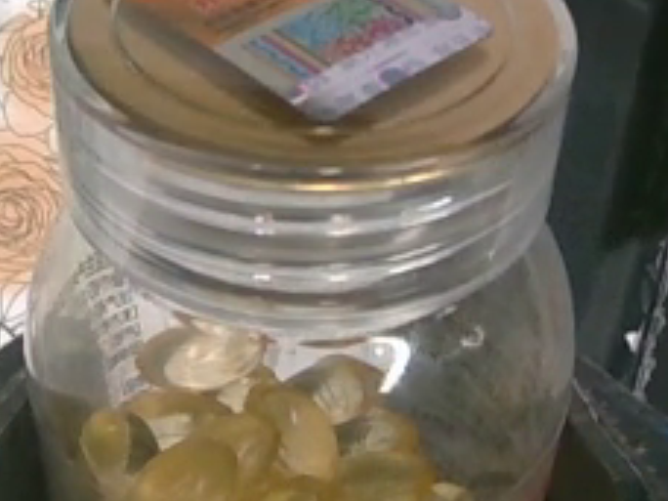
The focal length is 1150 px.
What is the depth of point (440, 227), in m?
0.08
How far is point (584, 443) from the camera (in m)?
0.10
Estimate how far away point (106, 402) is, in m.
0.09
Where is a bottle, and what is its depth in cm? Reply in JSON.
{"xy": [303, 309], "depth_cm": 8.0}
